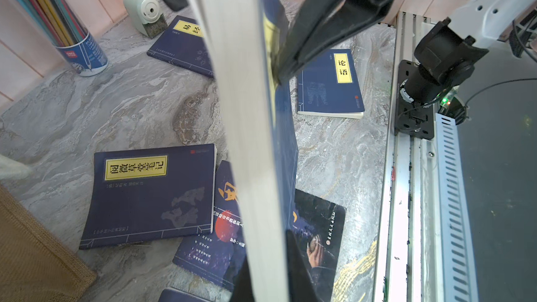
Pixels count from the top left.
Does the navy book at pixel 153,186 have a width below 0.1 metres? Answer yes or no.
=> no
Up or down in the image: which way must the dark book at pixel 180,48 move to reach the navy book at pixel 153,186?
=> down
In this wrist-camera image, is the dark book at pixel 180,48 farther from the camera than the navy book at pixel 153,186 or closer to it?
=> farther
